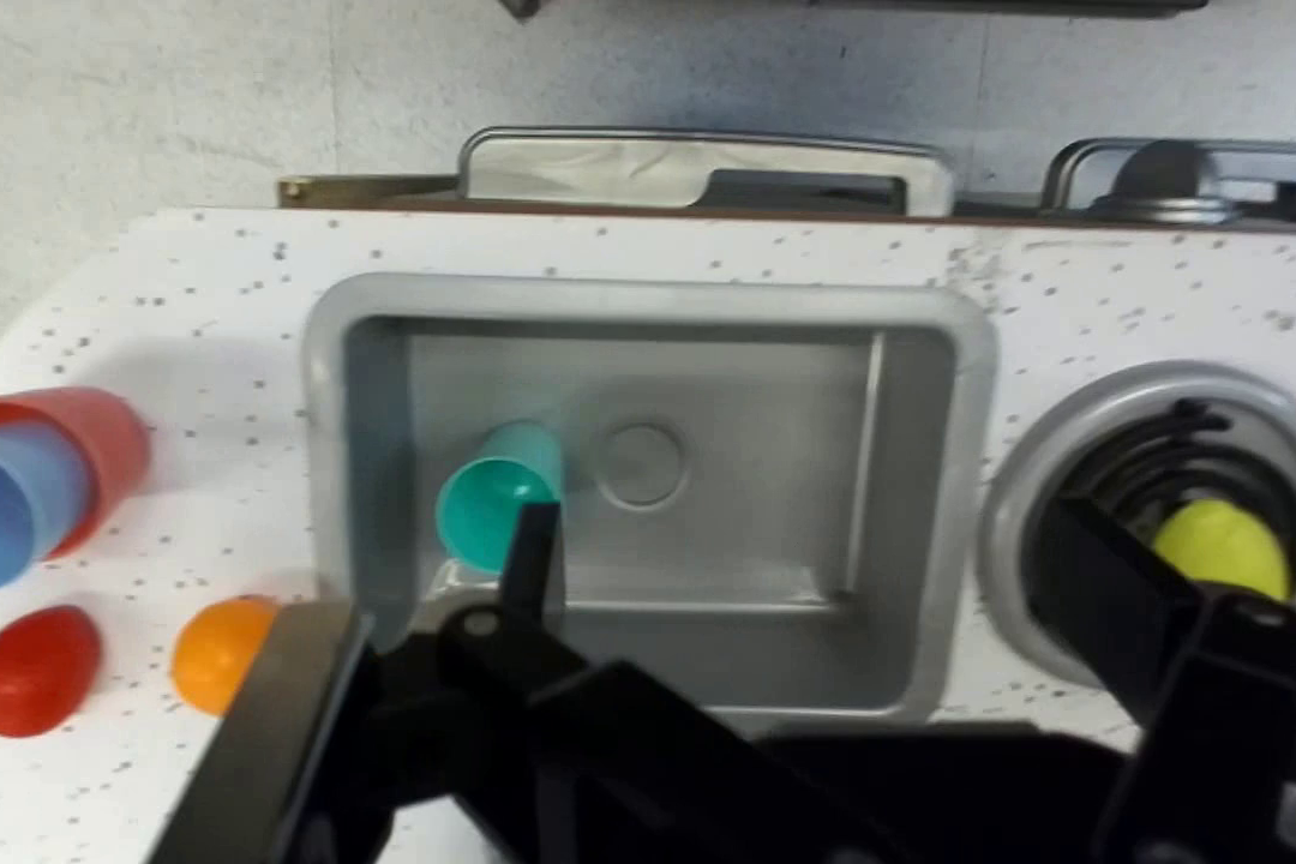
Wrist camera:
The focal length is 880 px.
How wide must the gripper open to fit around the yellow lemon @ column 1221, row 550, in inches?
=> 1.1
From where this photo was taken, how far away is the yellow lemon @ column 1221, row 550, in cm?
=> 29.7
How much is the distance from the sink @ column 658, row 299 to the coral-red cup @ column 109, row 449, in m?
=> 0.199
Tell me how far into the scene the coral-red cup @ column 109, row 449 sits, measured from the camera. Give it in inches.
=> 12.1
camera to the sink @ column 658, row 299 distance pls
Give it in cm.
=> 32.0
